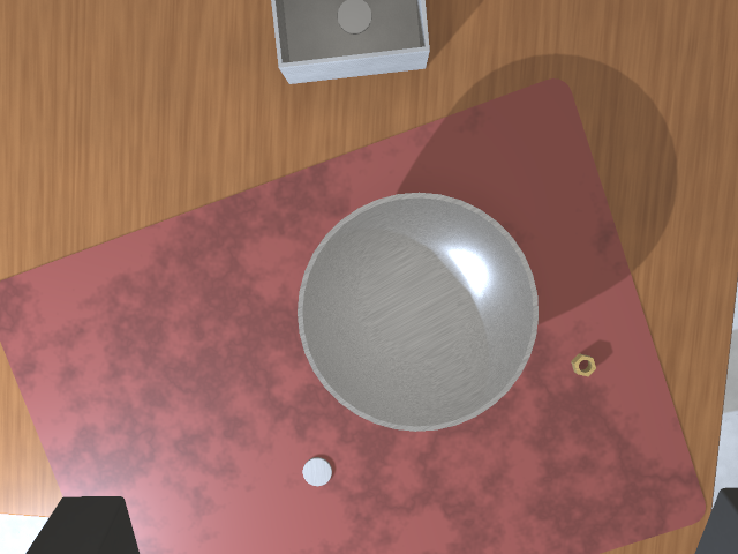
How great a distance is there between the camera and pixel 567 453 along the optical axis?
373 millimetres

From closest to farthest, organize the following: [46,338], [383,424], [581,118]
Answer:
[383,424] < [581,118] < [46,338]

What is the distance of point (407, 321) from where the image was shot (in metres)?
0.366

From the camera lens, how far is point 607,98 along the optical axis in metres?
0.355

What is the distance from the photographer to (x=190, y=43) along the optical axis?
0.361 meters

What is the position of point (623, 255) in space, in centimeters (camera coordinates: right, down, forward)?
(16.8, -1.4, 36.2)

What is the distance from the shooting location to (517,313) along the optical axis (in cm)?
33.4

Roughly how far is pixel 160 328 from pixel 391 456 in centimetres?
18.2

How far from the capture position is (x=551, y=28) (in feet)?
1.157

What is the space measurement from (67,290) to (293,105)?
200 mm

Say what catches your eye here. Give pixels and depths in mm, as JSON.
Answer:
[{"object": "nut", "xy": [587, 369], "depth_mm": 365}, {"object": "bowl", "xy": [418, 312], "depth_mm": 365}, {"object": "tray", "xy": [326, 38], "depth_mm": 355}, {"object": "coin", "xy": [317, 471], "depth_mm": 378}]

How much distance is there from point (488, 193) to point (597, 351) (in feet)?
0.424

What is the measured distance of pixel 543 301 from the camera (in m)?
0.366

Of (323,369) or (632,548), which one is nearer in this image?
(323,369)

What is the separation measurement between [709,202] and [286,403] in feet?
1.023

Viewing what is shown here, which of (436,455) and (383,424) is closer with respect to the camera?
(383,424)

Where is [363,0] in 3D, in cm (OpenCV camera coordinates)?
(-0.3, -17.7, 35.1)

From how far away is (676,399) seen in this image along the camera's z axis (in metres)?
0.369
